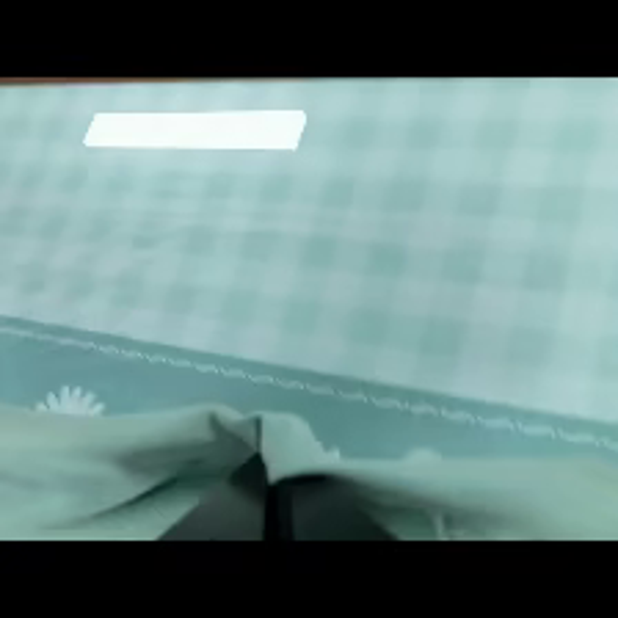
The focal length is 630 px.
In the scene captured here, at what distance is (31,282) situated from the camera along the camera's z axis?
594 millimetres

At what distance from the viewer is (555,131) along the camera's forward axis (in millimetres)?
517

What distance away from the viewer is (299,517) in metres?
0.147

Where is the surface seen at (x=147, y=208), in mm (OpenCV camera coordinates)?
(-115, -129, 601)

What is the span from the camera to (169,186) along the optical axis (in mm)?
605

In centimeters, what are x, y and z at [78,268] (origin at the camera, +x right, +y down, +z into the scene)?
(-17.7, -6.9, 58.9)

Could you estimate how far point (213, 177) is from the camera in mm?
594

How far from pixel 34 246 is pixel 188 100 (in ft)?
0.702

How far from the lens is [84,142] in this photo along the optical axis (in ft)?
2.175

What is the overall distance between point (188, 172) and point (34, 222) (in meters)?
0.165

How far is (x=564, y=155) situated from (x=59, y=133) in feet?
1.629

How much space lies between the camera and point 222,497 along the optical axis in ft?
0.502

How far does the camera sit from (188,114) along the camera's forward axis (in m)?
0.633

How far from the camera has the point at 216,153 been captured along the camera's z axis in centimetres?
60.5

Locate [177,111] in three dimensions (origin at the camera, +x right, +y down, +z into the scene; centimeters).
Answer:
(-9.1, -23.4, 63.9)

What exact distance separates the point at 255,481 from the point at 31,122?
0.652 metres

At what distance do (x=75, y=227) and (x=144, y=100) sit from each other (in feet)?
0.525

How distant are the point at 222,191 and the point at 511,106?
10.23 inches
